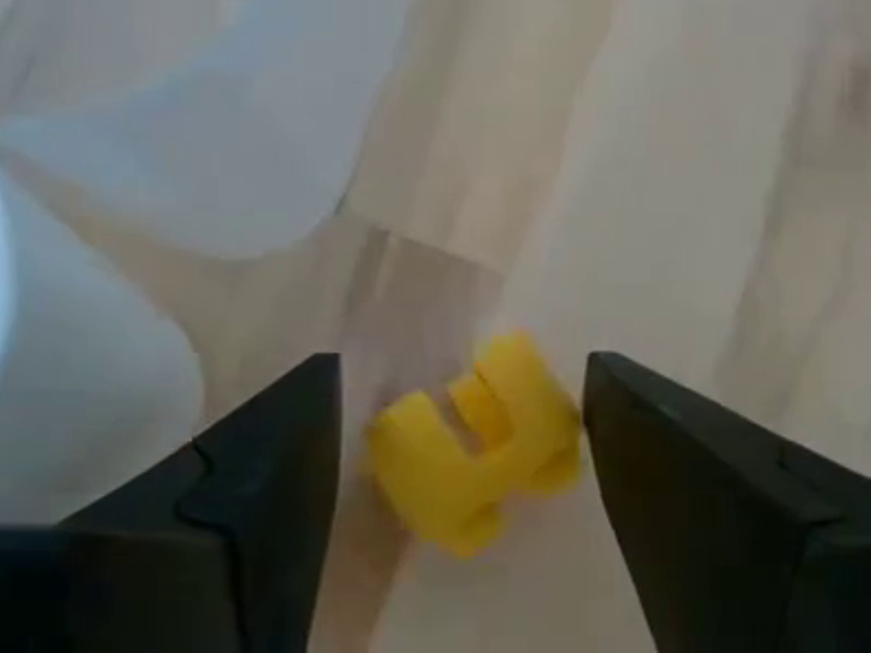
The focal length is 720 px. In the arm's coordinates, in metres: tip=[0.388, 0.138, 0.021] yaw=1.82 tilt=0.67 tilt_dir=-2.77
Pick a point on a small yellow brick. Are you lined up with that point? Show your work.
Small yellow brick: at (468, 453)
Where the gripper would land if lowered vertically: (475, 404)
Error right in the image ≈ -0.001 m
Error up in the image ≈ -0.009 m
Image right, in the arm's axes = (cos(yaw), sin(yaw)) = (cos(1.82), sin(1.82)) = (-0.247, 0.969)
Image up, in the arm's axes = (-sin(yaw), cos(yaw)) = (-0.969, -0.247)
Move = error right × image right + error up × image up = -0.001 × (-0.247, 0.969) + (-0.009) × (-0.969, -0.247) = (0.009, 0.001) m
Goal = tip + move = (0.388, 0.138) + (0.009, 0.001) = (0.397, 0.139) m
Distance to move = √(0.009² + 0.001²) = 0.009 m
Lined up (within 0.02 m)? 0.009 < 0.02, so yes
